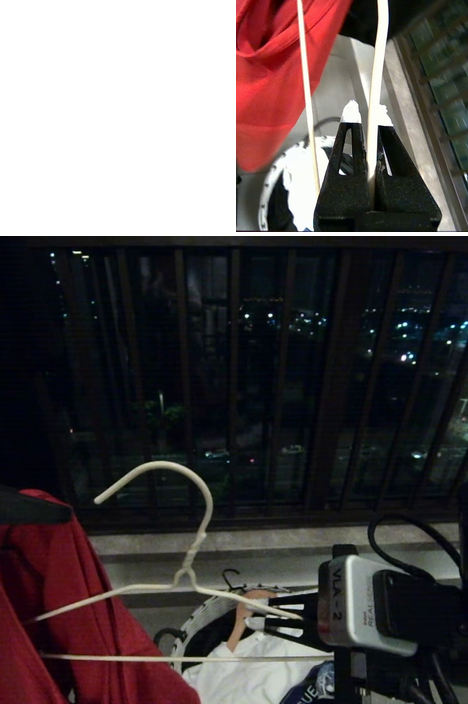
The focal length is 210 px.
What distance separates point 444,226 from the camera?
73.9 cm

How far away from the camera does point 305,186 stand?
491 mm

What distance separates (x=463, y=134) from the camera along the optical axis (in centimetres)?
75.4

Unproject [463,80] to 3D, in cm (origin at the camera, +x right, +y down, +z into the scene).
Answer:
(39.4, -12.5, 76.5)

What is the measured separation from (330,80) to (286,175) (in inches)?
29.62

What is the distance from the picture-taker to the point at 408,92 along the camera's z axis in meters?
0.900

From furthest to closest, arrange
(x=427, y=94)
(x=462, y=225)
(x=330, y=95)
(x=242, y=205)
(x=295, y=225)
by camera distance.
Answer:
(x=330, y=95) → (x=427, y=94) → (x=462, y=225) → (x=242, y=205) → (x=295, y=225)

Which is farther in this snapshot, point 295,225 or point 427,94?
point 427,94

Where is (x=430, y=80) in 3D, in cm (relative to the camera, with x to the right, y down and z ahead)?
(31.3, -13.9, 86.4)

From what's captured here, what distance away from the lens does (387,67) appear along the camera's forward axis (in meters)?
0.935

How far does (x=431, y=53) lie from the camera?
0.856 meters

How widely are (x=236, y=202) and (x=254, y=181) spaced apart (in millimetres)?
137

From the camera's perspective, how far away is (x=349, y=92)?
1.196 m

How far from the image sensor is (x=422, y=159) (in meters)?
0.793

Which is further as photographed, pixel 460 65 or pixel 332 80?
pixel 332 80

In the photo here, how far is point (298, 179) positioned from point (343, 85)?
0.778 m

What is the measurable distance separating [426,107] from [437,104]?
0.141 ft

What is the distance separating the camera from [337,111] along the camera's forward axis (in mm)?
1094

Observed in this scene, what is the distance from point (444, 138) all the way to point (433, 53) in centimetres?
33.3

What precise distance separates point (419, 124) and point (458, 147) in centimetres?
16.2

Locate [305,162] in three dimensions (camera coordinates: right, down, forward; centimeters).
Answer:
(-11.6, 11.7, 52.6)

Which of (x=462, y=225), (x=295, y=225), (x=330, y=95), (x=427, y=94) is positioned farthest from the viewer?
(x=330, y=95)
